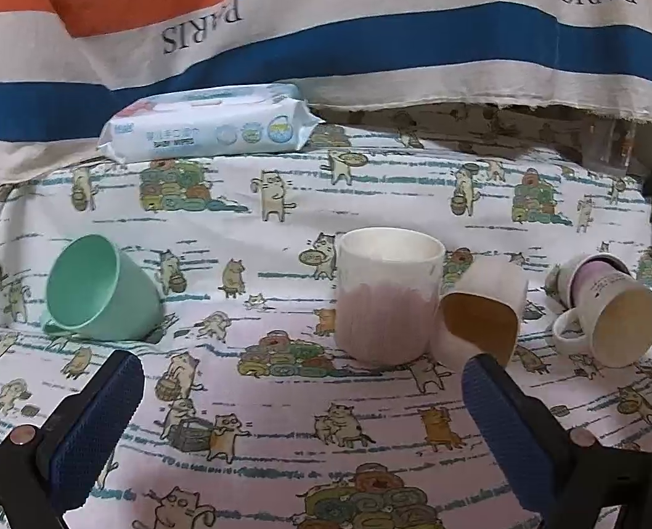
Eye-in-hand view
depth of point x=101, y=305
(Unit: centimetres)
31.7
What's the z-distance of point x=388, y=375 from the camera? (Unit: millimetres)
282
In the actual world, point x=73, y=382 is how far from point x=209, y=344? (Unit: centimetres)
12.1
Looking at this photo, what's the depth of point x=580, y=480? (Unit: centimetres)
5.2
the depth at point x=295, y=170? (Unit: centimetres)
34.5
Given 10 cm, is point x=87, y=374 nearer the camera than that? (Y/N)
N
